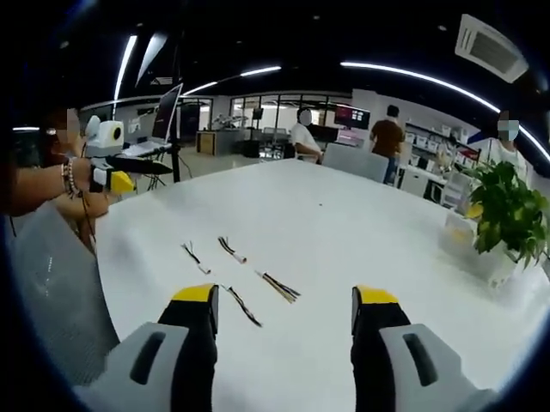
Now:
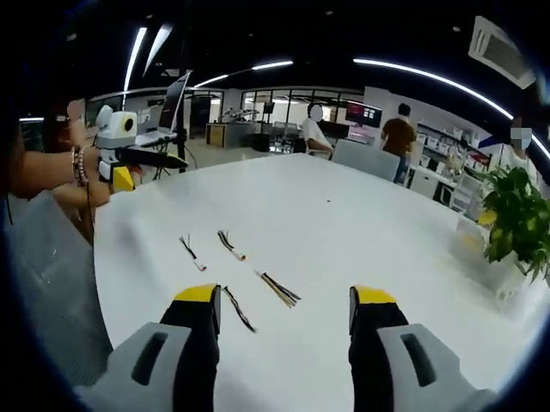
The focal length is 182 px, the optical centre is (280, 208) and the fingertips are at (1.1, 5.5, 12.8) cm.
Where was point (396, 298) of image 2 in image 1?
[397, 297]
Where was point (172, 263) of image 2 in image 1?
[174, 269]
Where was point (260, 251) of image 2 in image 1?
[259, 255]
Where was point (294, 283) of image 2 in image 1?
[293, 281]
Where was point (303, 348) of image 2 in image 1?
[306, 340]
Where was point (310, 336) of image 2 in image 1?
[311, 329]
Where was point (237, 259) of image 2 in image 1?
[239, 262]
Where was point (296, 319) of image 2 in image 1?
[297, 314]
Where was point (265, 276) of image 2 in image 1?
[266, 276]
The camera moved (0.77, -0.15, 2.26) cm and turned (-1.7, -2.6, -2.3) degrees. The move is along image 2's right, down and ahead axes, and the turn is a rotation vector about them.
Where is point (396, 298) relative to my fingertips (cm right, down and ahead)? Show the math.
In image 1: (397, 297)
Lens distortion: too large to triangulate
Estimated depth ~ 22.7 cm
Right of the camera ~ 19.0 cm
Down from the camera ~ 14.8 cm
Offset = (right, down, depth) - fingertips = (19.0, 14.8, 22.7) - (1.1, 5.5, 12.8) = (17.9, 9.3, 9.9) cm
Between the fingers? no
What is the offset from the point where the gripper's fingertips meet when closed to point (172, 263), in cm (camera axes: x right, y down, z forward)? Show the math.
In image 1: (174, 269)
Lens distortion: too large to triangulate
Estimated depth ~ 24.7 cm
Right of the camera ~ -17.7 cm
Down from the camera ~ 9.0 cm
Offset = (right, down, depth) - fingertips = (-17.7, 9.0, 24.7) - (1.1, 5.5, 12.8) = (-18.8, 3.5, 11.9) cm
Between the fingers? no
